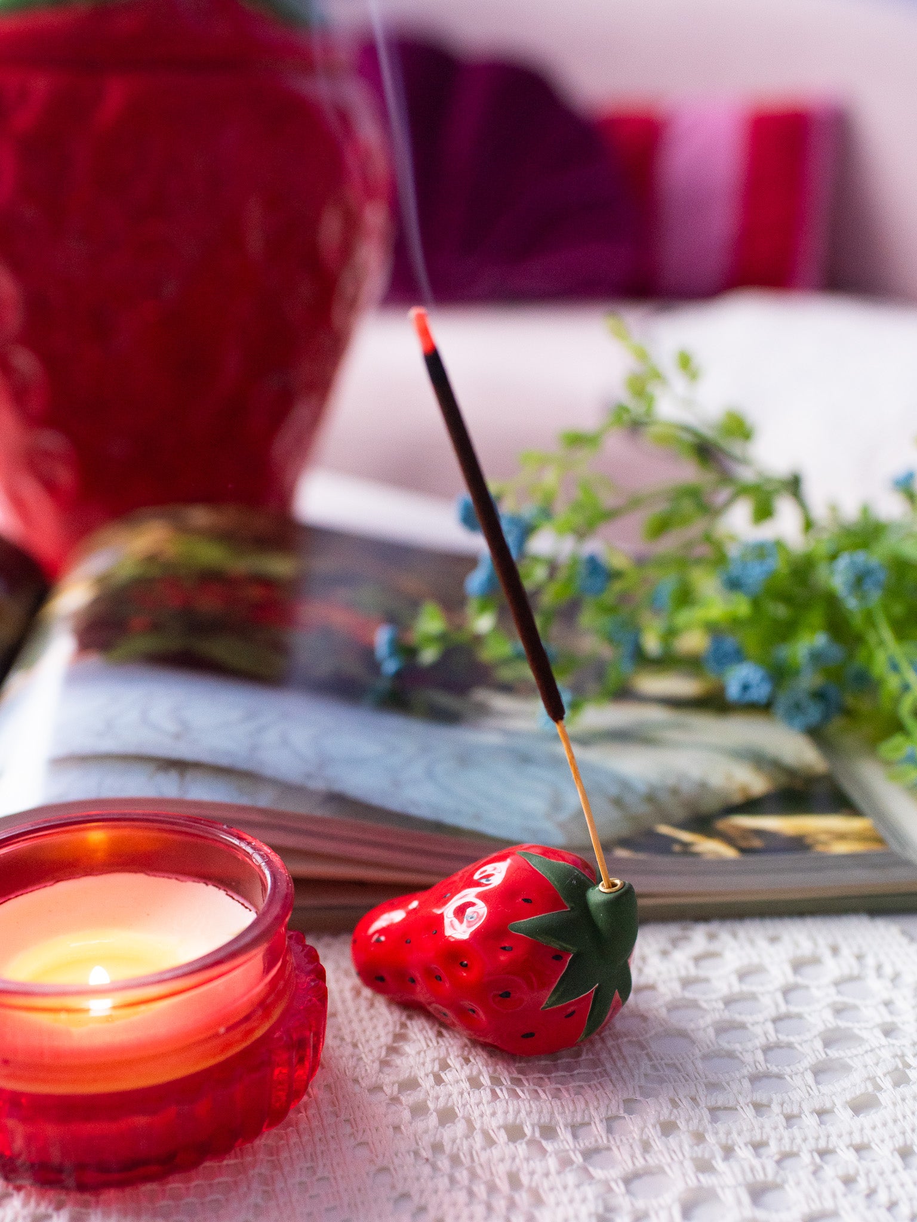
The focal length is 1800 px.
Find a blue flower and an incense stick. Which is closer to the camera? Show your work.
Blue flower: at (808, 705), depth ~ 65.2 cm
Incense stick: at (508, 576), depth ~ 42.8 cm
Depths: 42.8 < 65.2
Closer to the camera: incense stick
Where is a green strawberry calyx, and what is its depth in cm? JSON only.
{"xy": [584, 937], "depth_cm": 44.4}
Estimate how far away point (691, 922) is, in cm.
54.0
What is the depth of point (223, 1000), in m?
0.422
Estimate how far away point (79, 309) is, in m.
0.784
